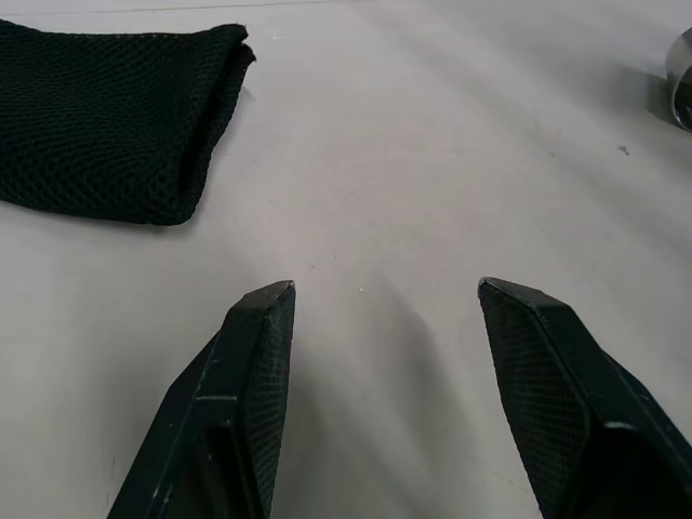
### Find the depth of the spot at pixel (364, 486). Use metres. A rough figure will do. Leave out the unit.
0.10

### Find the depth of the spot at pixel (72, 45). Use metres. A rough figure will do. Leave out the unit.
0.18

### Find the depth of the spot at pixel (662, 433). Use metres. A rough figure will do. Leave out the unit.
0.06

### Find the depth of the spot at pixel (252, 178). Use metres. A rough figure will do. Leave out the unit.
0.16

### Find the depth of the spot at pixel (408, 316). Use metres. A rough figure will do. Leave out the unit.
0.14

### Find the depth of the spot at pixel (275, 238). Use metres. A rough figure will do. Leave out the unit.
0.15

